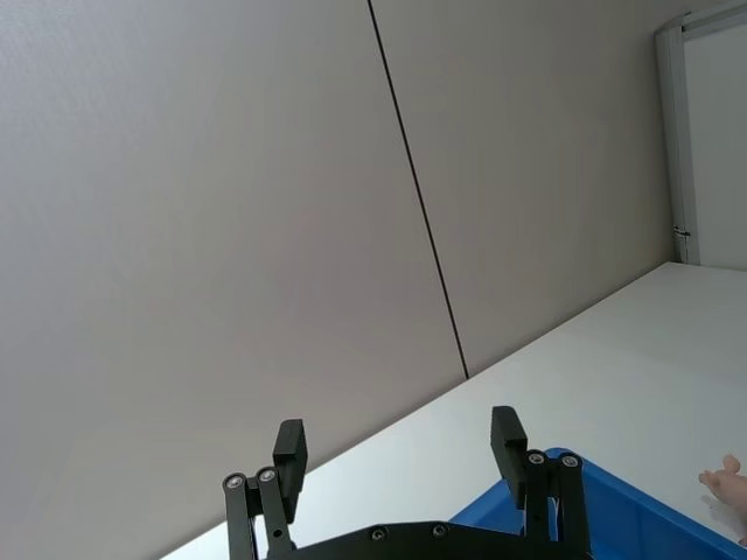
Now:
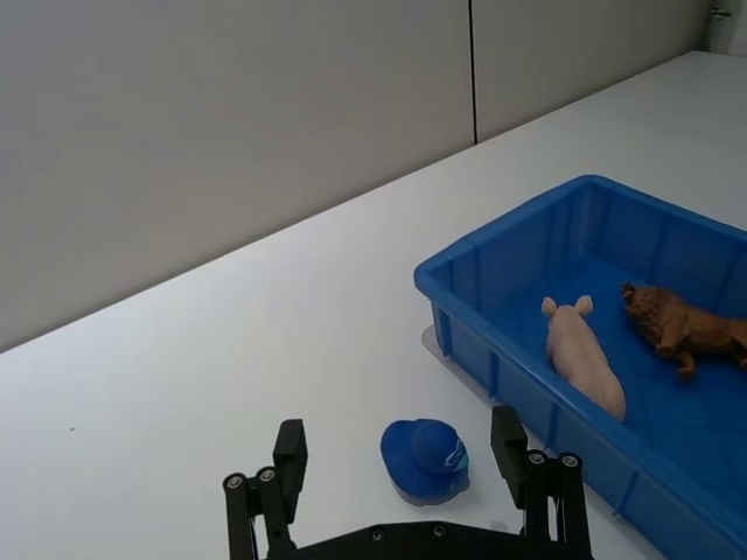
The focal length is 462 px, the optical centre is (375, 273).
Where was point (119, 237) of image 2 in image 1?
[111, 518]
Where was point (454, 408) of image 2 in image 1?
out of view
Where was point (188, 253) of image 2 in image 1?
[180, 525]
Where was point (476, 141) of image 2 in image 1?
[467, 376]
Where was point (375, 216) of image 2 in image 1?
[365, 473]
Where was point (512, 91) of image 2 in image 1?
[495, 326]
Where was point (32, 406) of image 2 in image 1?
out of view
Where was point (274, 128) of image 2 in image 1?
[264, 396]
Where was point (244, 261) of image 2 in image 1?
hidden
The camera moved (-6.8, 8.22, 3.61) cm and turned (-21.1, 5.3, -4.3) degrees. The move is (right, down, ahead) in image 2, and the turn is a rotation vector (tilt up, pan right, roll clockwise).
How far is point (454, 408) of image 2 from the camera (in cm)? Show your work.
Match in image 1: out of view, so can't triangulate
Depth ≈ 30.3 cm
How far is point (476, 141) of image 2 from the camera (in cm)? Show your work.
Match in image 1: (467, 376)
Lens distortion: small
With the camera's turn undone = (467, 376) rotated by (21.1, -5.3, 4.3) degrees = (420, 208)
Shift in y = 208 - 141 = 67 px
Pixels from centre = 208 - 273 = -65 px
Depth = (focal length * move down - pixels from centre * move ahead) / shift = (462 * 8.22 - (-65) * 3.61) / 67 = (3797.64 - (-234.65)) / 67 = 4032.29 / 67 = 60.2 cm
